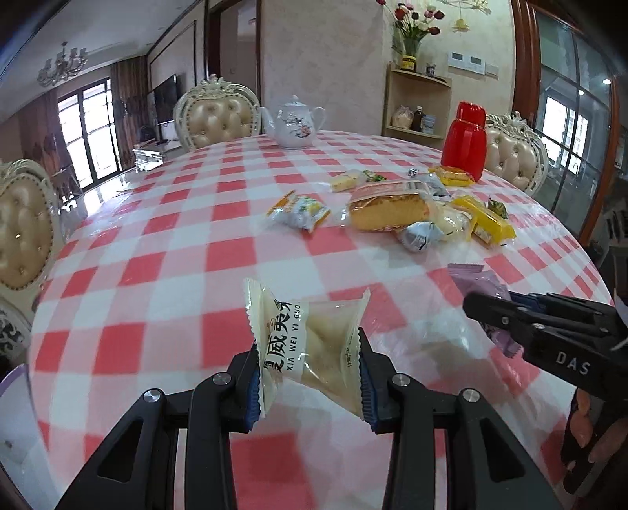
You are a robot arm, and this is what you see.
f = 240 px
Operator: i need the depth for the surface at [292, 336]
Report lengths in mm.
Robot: Roughly 92 millimeters.
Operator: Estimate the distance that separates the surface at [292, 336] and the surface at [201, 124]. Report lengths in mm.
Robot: ~1318 millimeters
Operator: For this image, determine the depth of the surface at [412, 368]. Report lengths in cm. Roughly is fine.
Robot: 16 centimeters, roughly.
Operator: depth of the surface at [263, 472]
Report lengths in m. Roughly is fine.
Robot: It's 0.10 meters away.
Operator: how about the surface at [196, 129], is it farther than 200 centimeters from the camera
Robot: No
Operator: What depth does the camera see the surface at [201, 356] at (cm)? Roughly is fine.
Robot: Close to 16 centimeters.
